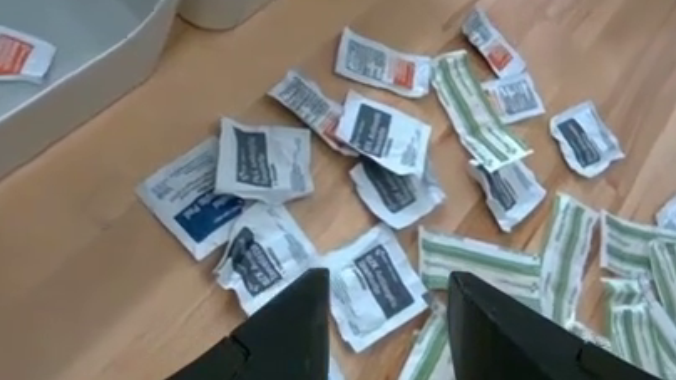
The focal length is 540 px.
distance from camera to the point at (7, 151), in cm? 22.6 cm
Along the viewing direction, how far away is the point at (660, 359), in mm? 342 mm
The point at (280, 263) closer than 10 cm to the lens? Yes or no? no
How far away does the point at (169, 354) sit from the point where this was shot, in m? 0.244 m
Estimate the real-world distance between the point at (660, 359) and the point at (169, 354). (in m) 0.304 m
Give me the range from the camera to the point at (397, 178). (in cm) 31.8 cm
